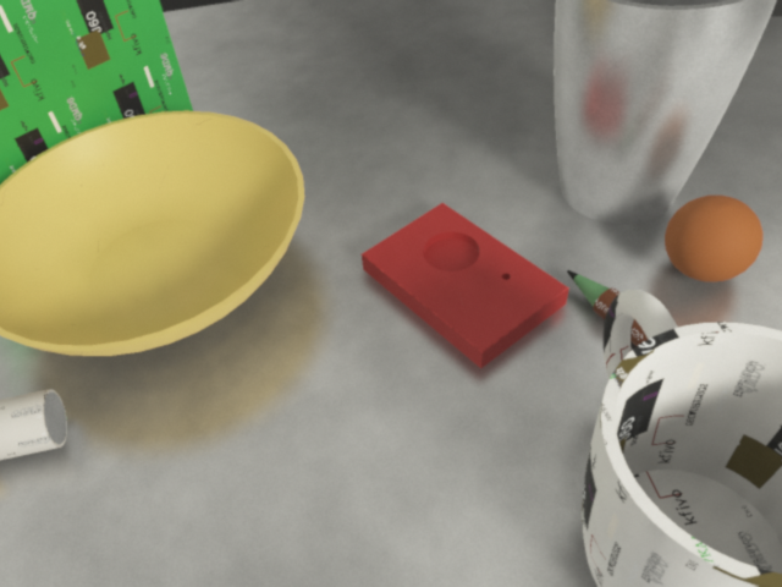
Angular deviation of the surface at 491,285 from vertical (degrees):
90
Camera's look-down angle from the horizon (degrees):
48
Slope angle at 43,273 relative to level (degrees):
37
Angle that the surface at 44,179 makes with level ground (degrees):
58
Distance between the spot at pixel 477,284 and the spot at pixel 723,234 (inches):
4
